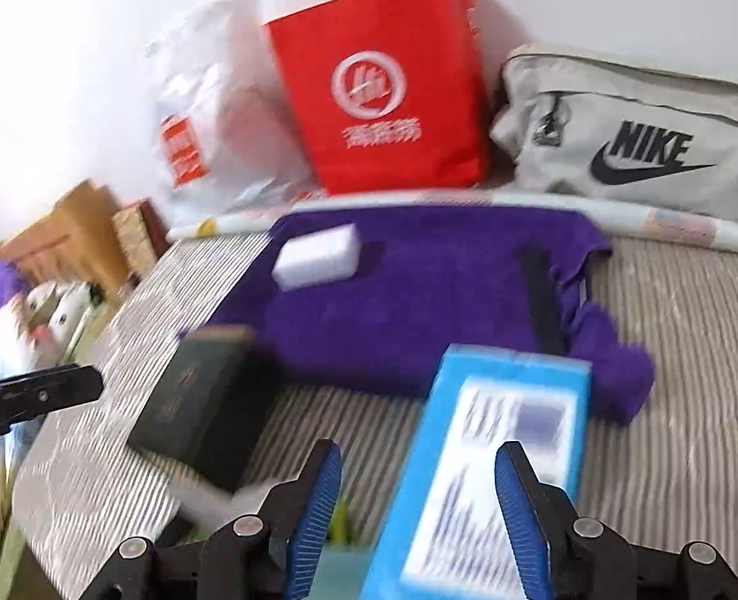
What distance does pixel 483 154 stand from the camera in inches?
18.13

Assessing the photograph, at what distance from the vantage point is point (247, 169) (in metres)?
0.516

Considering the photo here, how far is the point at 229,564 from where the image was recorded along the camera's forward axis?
6.1cm

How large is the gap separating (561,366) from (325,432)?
0.177 meters

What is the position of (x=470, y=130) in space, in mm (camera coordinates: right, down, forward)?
(113, -203, 430)

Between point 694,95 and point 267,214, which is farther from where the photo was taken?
point 267,214

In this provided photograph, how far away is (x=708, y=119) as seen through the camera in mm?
274

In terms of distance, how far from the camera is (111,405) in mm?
384

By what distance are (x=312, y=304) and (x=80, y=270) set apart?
1.146 metres

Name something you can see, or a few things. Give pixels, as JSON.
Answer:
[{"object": "blue box", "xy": [485, 479]}]

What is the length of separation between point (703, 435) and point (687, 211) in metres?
0.253

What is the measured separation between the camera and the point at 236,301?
1.264 feet

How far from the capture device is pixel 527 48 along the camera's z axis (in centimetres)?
35.6

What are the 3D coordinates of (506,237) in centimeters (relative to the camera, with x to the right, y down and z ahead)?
(13.4, -6.4, 37.6)

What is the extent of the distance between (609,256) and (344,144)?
0.347 m

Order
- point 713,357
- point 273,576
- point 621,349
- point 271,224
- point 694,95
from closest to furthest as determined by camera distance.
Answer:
point 273,576 → point 621,349 → point 713,357 → point 694,95 → point 271,224

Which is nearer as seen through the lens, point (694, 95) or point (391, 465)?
point (391, 465)

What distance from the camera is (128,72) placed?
61.7cm
